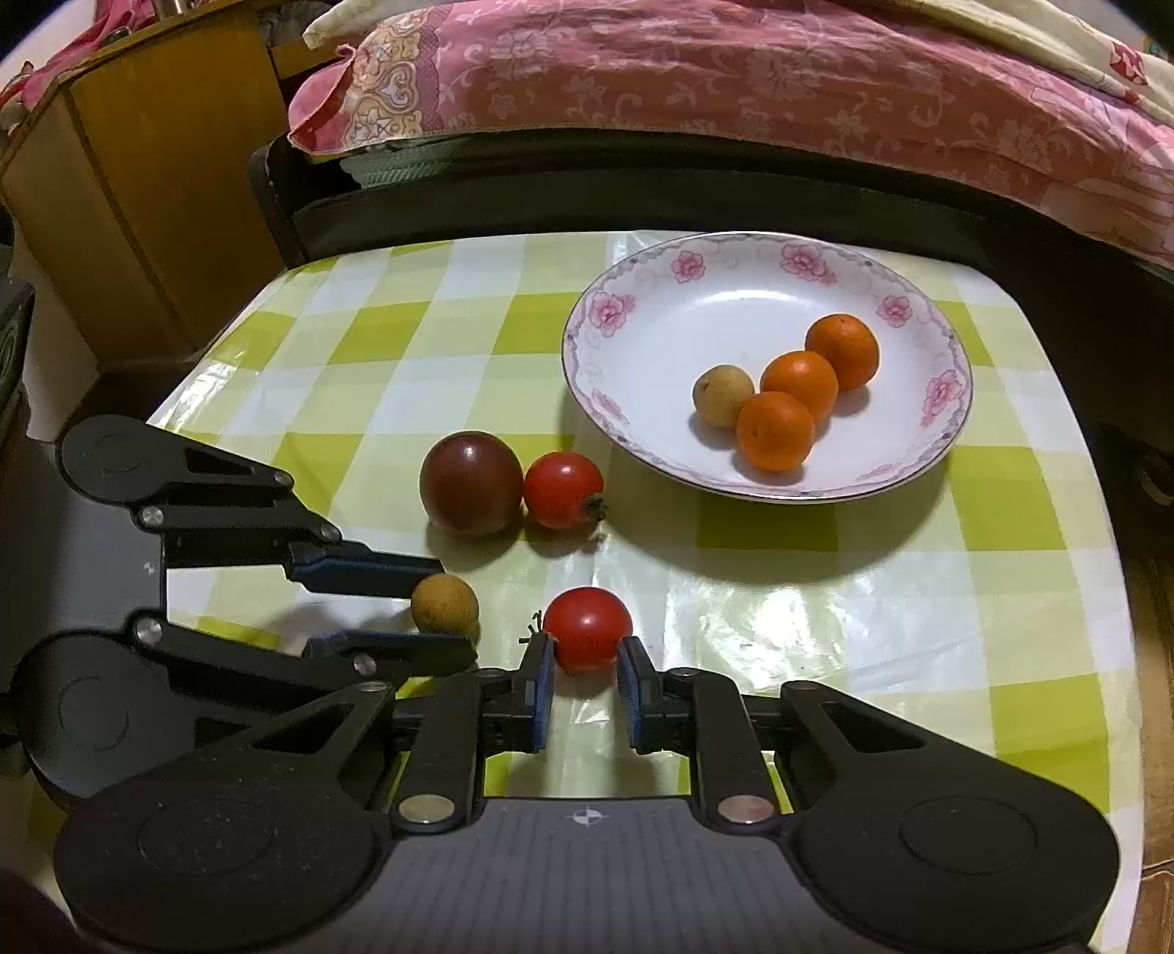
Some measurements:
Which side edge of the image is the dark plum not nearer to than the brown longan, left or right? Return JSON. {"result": "right"}
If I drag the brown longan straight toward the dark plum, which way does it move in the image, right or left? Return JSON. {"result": "left"}
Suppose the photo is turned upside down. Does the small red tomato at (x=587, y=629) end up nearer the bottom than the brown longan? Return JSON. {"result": "no"}
